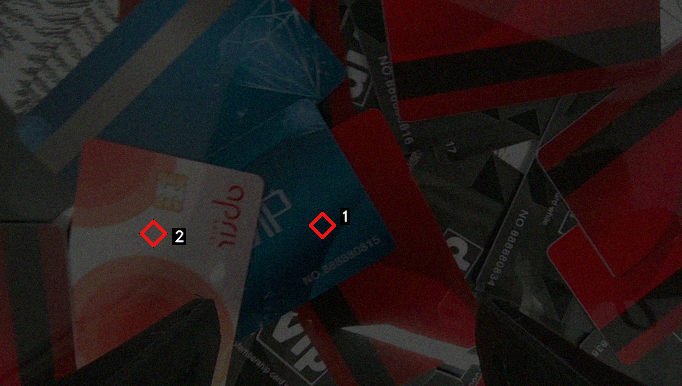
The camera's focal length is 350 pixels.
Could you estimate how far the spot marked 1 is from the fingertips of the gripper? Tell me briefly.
It measures 28 millimeters.
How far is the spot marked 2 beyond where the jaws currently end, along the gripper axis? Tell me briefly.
About 17 millimeters.
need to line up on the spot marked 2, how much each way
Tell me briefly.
It needs 59 millimeters left and 16 millimeters up.
